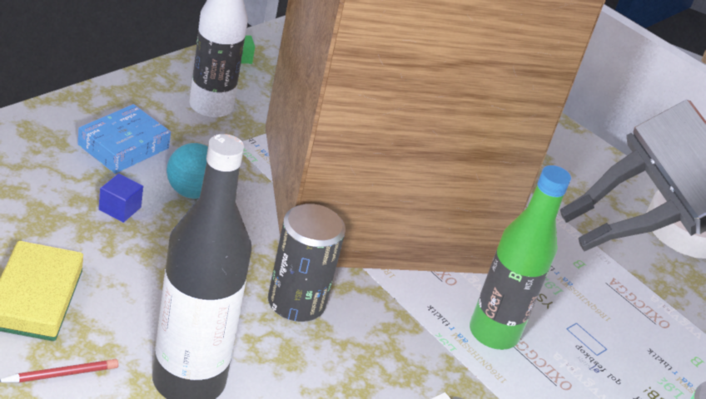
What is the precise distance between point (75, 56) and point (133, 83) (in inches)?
52.75

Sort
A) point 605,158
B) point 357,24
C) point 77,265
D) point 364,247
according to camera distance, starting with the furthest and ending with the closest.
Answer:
1. point 605,158
2. point 364,247
3. point 77,265
4. point 357,24

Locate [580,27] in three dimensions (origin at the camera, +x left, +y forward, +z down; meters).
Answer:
(-0.231, 1.148, -0.175)

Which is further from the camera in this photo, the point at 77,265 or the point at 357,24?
the point at 77,265

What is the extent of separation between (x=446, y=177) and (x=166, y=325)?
1.196ft

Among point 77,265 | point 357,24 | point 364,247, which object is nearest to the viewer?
point 357,24

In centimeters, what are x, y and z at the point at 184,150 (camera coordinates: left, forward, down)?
(19.9, 133.4, -5.8)

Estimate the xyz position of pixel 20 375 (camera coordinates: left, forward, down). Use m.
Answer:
(0.324, 1.103, 0.171)

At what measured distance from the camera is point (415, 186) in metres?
1.26

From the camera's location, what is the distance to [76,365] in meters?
1.13

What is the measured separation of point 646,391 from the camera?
49.82 inches

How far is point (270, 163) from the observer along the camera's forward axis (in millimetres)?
1441

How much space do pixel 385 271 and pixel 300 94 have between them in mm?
234

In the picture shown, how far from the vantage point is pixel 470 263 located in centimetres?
135.1

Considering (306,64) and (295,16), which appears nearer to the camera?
(306,64)

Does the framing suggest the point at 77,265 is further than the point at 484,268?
No

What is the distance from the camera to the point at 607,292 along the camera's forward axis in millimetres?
1384

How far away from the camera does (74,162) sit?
4.514ft

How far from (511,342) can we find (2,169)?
2.061 ft

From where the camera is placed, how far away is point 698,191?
40.22 inches

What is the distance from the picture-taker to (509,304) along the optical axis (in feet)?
4.02

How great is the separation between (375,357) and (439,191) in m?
0.20

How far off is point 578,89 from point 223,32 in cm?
60.9
